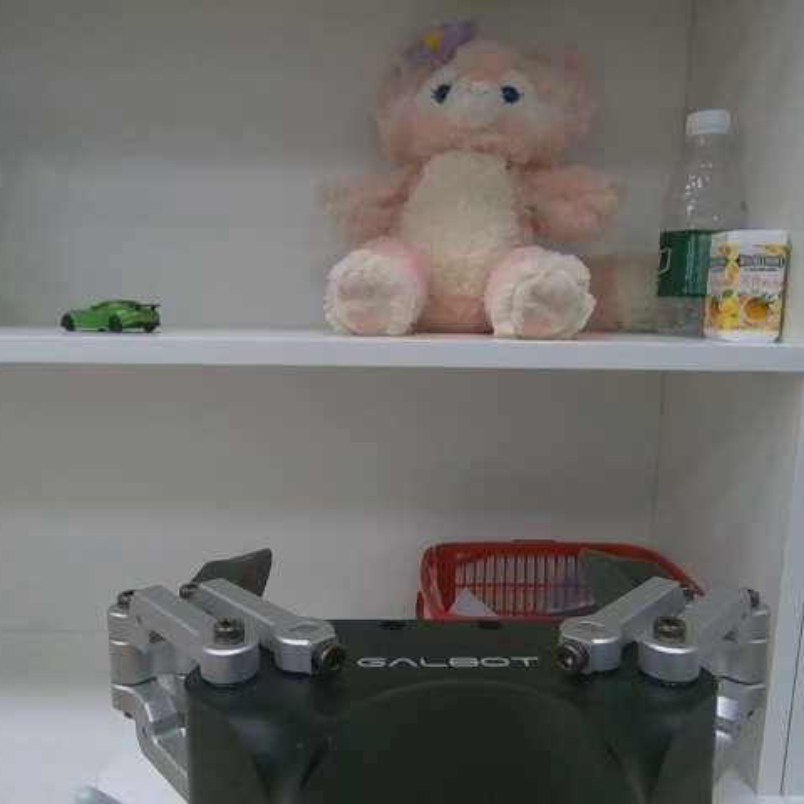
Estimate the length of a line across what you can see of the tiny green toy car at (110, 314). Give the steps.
Actual size: about 7.7 cm
Opposite edges: (62, 314), (160, 316)
Apparent size = sqrt((160 - 62)^2 + (316 - 314)^2) = 98 px
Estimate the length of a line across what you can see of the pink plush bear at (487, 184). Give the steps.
Actual size: about 21.1 cm
Opposite edges: (357, 182), (614, 187)
Apparent size = sqrt((614 - 357)^2 + (187 - 182)^2) = 257 px
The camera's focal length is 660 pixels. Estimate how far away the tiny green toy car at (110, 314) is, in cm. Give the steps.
Depth = focal length * actual size / apparent size = 660 * 7.7 / 98 = 51.9 cm
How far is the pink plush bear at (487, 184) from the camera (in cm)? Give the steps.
Depth = focal length * actual size / apparent size = 660 * 21.1 / 257 = 54.2 cm
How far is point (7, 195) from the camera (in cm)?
65.9
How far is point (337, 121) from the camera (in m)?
0.644
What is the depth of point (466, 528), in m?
0.715
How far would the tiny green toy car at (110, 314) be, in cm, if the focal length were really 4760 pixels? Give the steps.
Depth = focal length * actual size / apparent size = 4760 * 7.7 / 98 = 374.0 cm
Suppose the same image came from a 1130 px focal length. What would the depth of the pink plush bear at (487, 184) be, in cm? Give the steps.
Depth = focal length * actual size / apparent size = 1130 * 21.1 / 257 = 92.8 cm
